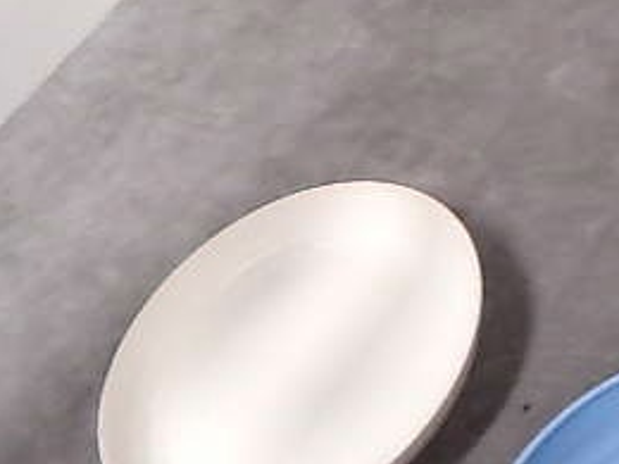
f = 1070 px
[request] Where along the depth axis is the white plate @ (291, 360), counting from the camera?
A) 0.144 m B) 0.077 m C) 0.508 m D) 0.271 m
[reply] C) 0.508 m
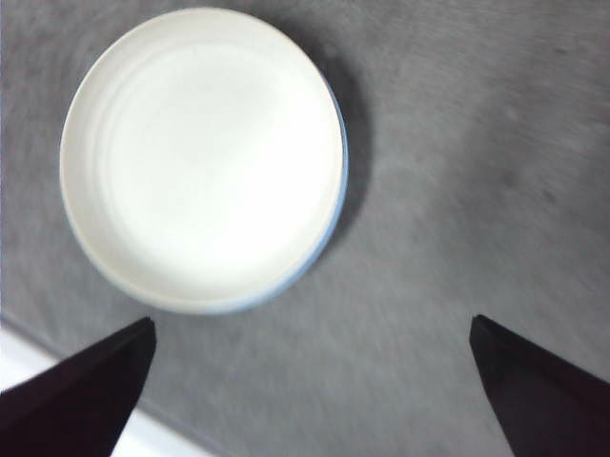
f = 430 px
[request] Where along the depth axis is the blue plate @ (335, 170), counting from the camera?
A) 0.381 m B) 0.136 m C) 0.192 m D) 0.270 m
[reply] D) 0.270 m
